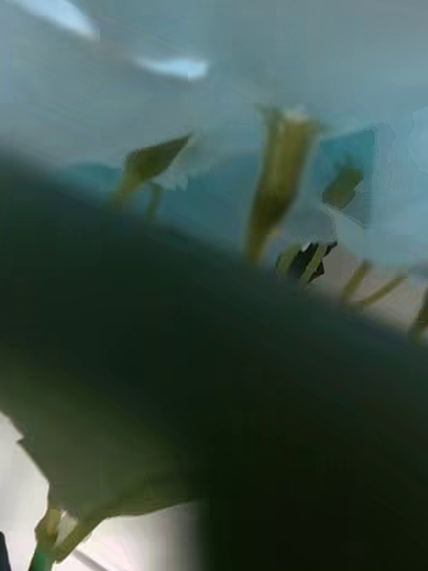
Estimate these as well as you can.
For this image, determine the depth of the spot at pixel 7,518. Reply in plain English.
Close to 16.9 cm.
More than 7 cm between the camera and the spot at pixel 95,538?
Yes.
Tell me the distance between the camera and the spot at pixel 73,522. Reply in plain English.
Looks like 16.6 cm.
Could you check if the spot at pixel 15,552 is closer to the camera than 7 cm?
No.
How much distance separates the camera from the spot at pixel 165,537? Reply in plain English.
16.2 cm or so.
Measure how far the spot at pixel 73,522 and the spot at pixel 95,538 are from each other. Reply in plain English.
Somewhere around 0.8 cm.
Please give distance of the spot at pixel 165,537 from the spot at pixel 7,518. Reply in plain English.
They're about 5.0 cm apart.
